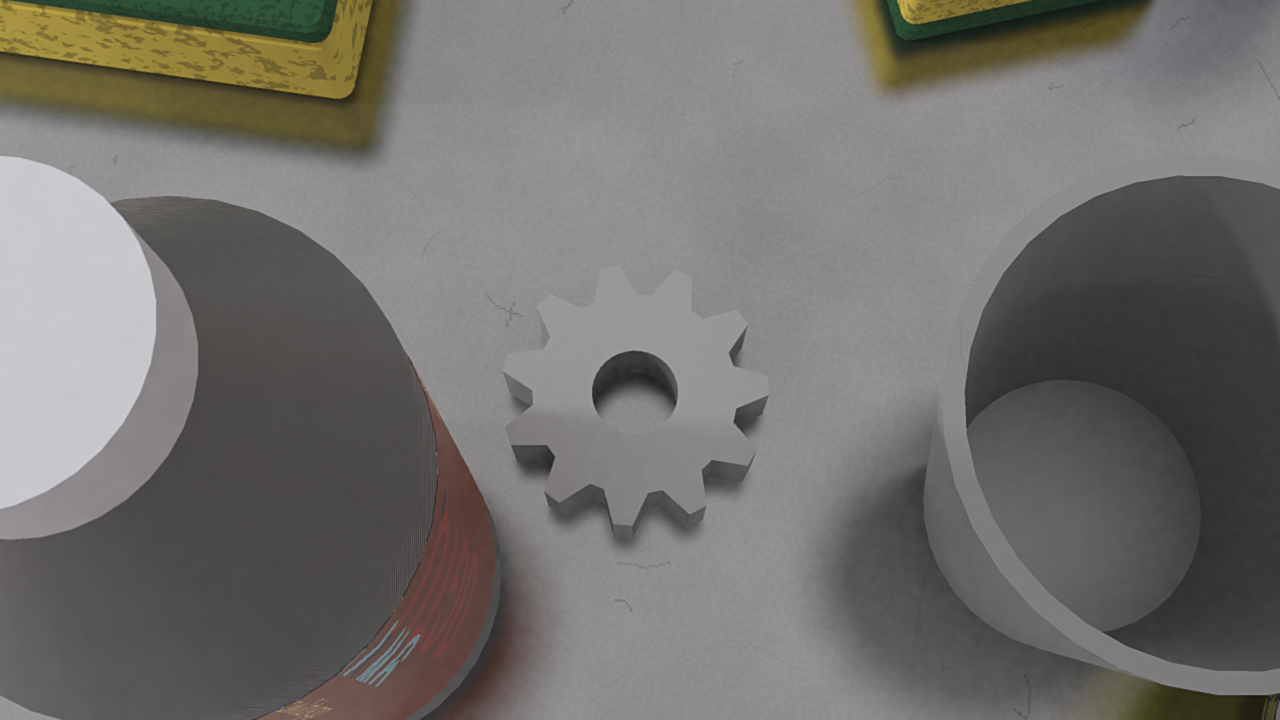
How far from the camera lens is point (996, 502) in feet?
0.95

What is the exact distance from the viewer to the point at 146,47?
0.30 m

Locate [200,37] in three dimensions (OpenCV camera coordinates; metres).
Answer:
(-0.079, -0.058, 0.292)

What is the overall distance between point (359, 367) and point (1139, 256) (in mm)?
132

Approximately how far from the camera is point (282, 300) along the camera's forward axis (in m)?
0.17

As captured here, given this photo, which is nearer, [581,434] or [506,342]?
[581,434]

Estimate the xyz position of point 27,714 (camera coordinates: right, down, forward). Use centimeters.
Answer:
(-10.7, 6.2, 28.3)

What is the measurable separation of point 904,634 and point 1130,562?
1.65 inches

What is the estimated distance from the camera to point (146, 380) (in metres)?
0.13

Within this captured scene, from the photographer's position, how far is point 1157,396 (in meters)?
0.29

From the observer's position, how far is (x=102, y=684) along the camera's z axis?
164mm

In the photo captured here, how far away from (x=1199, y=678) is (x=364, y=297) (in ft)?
0.38

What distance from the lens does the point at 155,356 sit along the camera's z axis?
13.1cm

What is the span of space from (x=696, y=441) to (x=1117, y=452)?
7.7 cm

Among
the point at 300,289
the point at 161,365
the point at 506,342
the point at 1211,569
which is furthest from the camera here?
the point at 506,342

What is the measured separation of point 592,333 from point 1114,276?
88 mm

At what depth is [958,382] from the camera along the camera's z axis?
0.715 feet

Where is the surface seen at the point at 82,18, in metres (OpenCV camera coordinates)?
(-0.100, -0.061, 0.291)

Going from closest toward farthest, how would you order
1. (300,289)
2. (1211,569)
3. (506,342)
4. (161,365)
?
1. (161,365)
2. (300,289)
3. (1211,569)
4. (506,342)

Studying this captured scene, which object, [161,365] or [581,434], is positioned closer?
[161,365]

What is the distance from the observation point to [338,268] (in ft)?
0.60

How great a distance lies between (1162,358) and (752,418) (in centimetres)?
7.2
